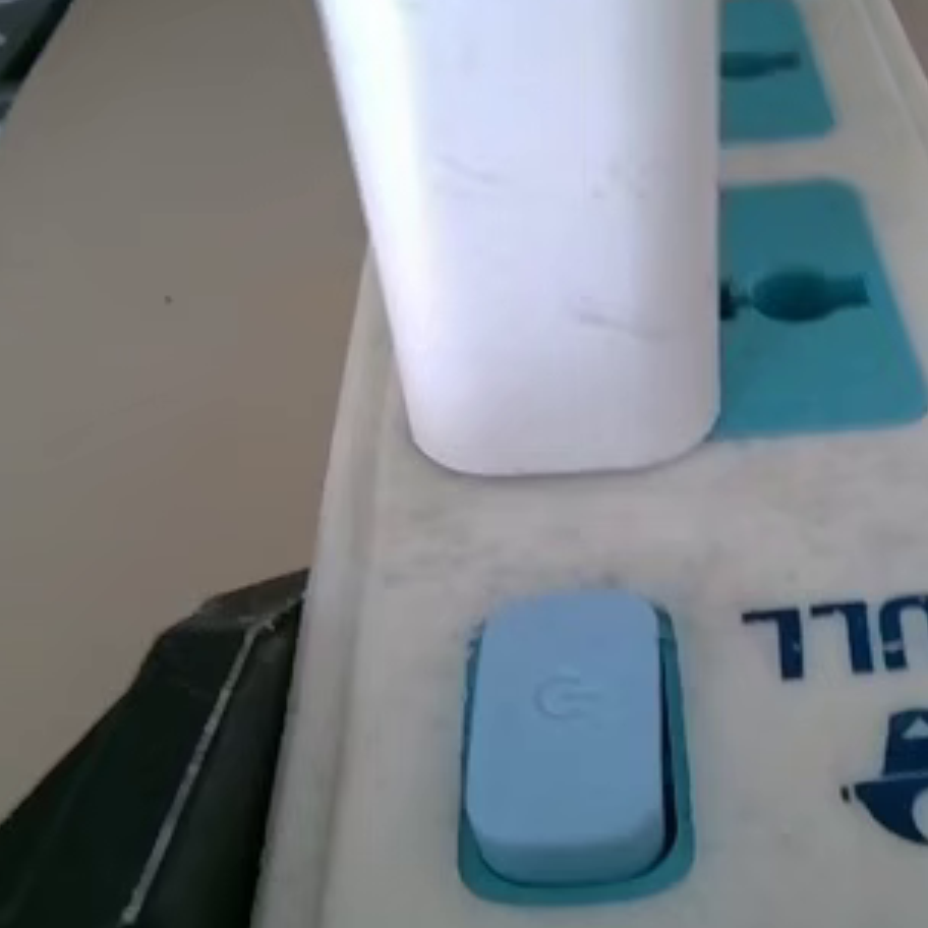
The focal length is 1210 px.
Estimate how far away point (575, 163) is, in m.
0.072
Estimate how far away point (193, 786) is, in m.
0.068
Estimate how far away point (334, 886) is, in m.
0.066
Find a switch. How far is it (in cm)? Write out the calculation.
Position in the image: (563, 718)
Opposite edges: (566, 593), (566, 883)
Apparent size = 883 - 593 = 290 px
Real size ≈ 1.7 cm
Distance = focal length · real size / apparent size = 1210 · 1.7 / 290 = 7.1 cm
